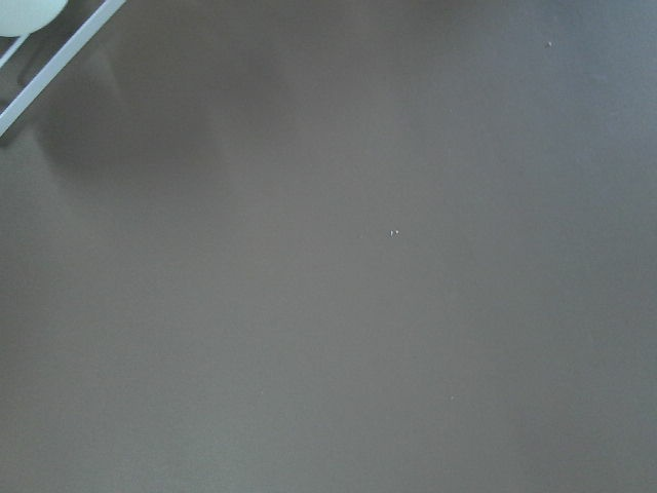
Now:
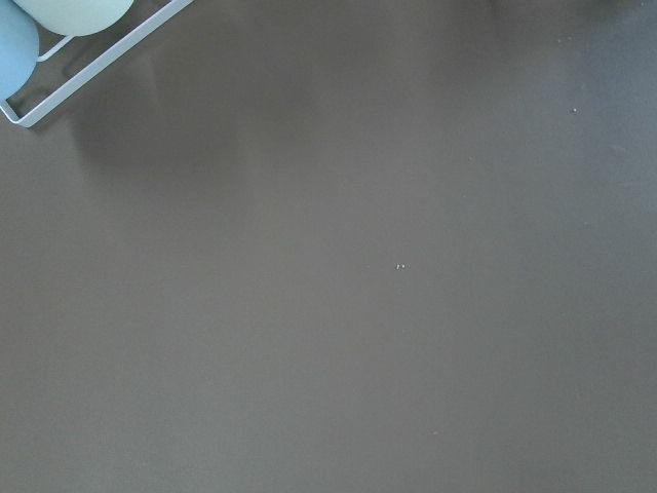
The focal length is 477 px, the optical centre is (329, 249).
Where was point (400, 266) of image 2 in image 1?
[394, 230]
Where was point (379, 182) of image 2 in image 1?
[360, 147]
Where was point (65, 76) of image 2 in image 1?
[21, 84]
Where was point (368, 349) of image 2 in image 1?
[372, 319]
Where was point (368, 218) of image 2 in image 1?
[353, 185]
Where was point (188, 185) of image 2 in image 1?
[165, 178]
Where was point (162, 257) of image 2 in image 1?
[150, 255]
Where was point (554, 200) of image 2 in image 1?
[542, 140]
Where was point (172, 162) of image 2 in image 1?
[145, 157]
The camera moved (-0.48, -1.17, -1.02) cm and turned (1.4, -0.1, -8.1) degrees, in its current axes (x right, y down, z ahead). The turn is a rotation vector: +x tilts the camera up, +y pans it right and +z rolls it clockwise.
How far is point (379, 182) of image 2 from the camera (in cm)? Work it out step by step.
In image 1: (360, 147)
Lens distortion: small
Without the rotation = (360, 147) rotated by (-1.4, 0.1, 8.1) degrees = (374, 164)
Parallax in y = 164 - 182 = -18 px
Pixels from centre = 164 - 249 = -85 px
Depth = (focal length * move down - pixels from centre * move ahead) / parallax = (477 * (-1.17) - (-85) * (-1.02)) / (-18) = (-558.09 - 86.7) / (-18) = -644.79 / (-18) = 35.8 cm
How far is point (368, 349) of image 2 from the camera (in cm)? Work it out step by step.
In image 1: (372, 319)
Lens distortion: small
Without the rotation = (372, 319) rotated by (-1.4, 0.1, 8.1) degrees = (362, 336)
Parallax in y = 336 - 349 = -13 px
Pixels from centre = 336 - 249 = 87 px
Depth = (focal length * move down - pixels from centre * move ahead) / parallax = (477 * (-1.17) - 87 * (-1.02)) / (-13) = (-558.09 - (-88.74)) / (-13) = -469.35 / (-13) = 36.1 cm
